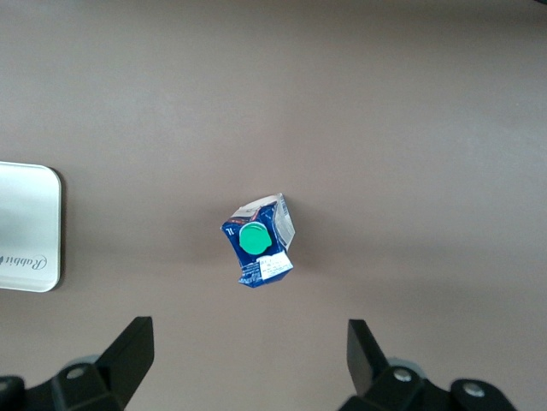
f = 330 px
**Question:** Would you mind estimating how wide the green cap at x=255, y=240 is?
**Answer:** Roughly 0.034 m.

